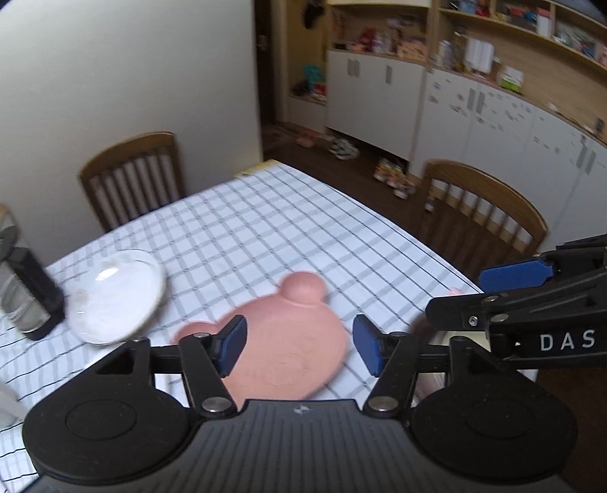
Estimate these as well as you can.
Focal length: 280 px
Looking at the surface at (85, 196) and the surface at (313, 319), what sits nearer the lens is the surface at (313, 319).
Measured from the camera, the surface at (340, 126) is 2461 millimeters away.
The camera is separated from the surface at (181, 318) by 403 millimeters.
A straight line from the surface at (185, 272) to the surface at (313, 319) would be 240 millimeters long.
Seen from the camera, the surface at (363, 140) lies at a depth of 2530 millimeters.
